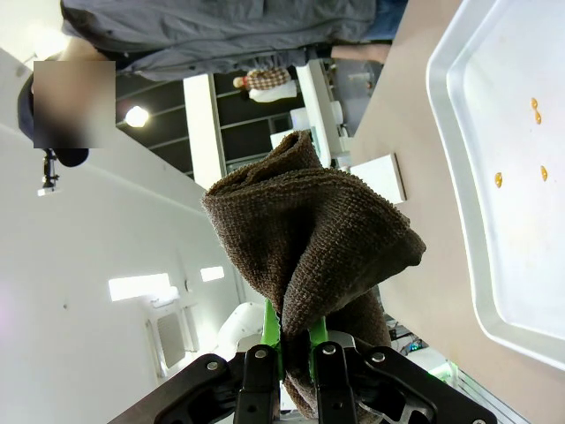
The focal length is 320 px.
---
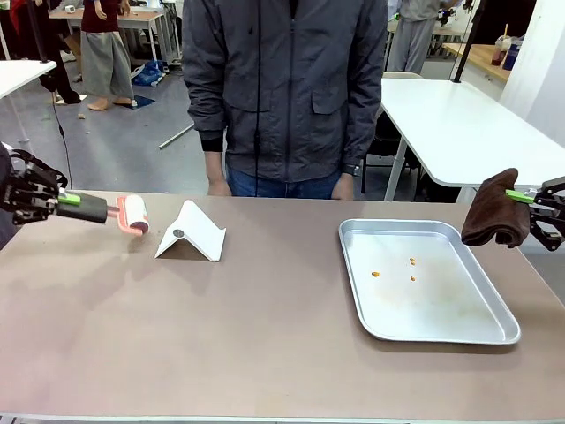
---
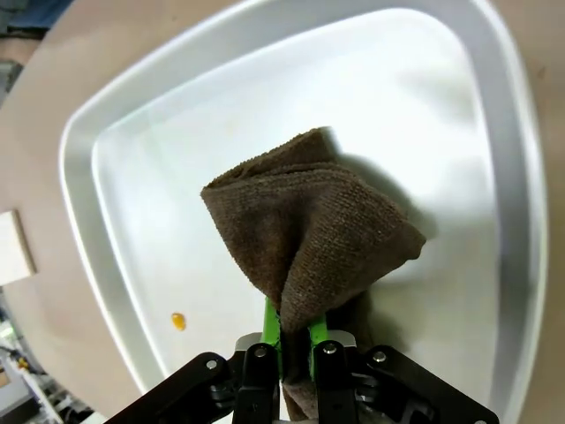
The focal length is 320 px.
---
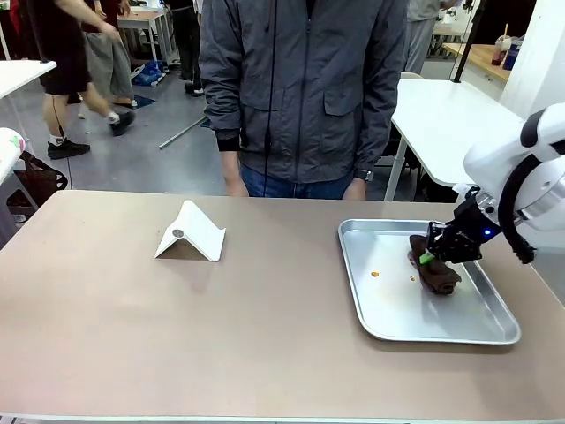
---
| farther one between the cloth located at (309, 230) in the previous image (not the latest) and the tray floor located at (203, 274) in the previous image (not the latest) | The tray floor |
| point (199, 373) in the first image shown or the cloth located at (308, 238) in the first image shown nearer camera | Point (199, 373) in the first image shown |
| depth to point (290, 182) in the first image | 11.3 cm |
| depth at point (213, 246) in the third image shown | 19.2 cm |
